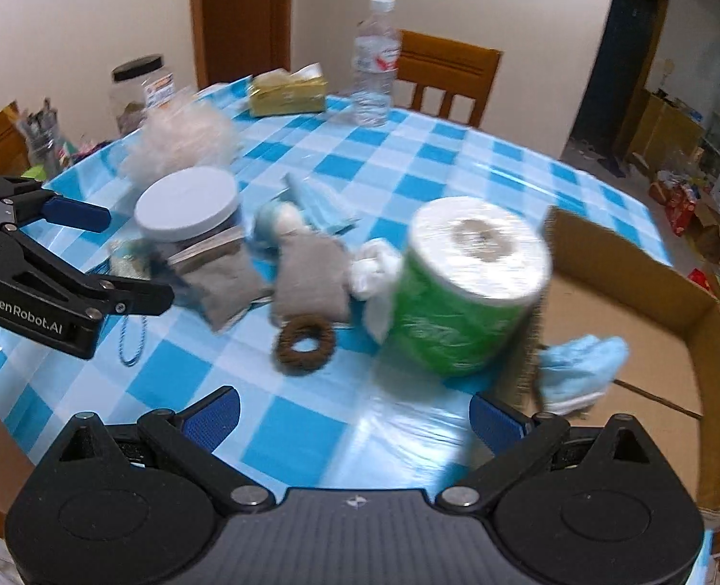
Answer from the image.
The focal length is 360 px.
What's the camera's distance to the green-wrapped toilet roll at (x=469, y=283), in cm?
19.5 cm

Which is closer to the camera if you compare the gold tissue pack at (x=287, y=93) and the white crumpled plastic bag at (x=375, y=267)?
The white crumpled plastic bag

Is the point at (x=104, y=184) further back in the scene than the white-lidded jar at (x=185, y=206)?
Yes

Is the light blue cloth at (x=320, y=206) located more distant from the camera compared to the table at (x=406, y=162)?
No

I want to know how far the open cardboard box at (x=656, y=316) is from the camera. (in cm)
30.4 cm

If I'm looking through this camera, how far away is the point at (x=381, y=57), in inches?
17.6 in

